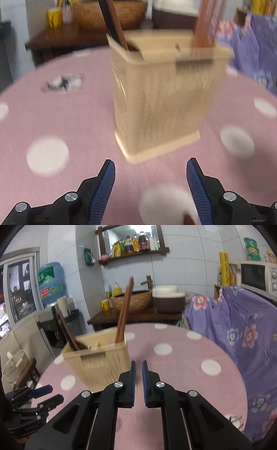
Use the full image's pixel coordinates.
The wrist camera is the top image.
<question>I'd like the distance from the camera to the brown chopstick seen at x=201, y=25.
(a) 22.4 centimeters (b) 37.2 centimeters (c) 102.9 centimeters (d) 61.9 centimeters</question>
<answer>(a)</answer>
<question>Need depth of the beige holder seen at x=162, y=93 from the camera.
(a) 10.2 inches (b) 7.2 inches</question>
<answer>(b)</answer>
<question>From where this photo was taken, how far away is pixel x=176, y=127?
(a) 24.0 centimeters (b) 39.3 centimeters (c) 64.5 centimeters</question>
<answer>(a)</answer>
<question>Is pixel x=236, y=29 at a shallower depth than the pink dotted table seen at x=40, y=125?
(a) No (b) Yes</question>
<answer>(a)</answer>
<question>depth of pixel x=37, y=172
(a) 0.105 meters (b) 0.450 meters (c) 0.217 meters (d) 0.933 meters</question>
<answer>(c)</answer>
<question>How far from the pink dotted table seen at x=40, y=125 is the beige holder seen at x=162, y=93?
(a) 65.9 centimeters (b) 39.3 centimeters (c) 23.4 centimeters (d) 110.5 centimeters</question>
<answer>(c)</answer>
